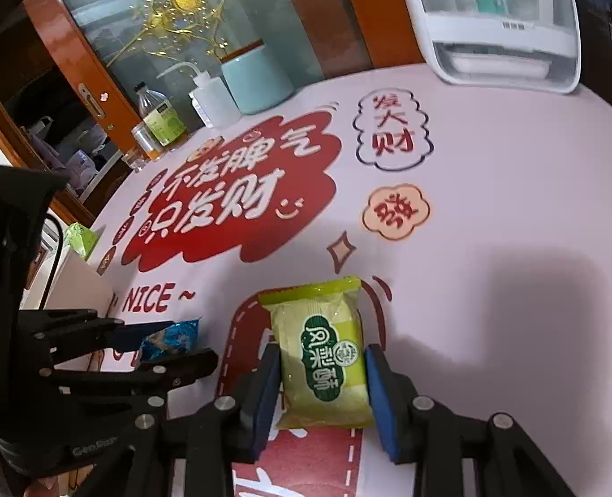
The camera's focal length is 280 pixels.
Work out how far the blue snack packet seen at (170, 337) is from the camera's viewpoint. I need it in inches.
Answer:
6.1 in.
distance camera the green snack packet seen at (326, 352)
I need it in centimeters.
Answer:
10.9 cm.
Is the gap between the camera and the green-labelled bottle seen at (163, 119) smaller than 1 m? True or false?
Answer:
True.
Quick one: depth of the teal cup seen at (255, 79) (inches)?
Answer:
16.5 in.
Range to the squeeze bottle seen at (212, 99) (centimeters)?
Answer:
45.5 cm.
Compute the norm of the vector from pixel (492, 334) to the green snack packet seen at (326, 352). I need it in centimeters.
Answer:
8.7 cm.
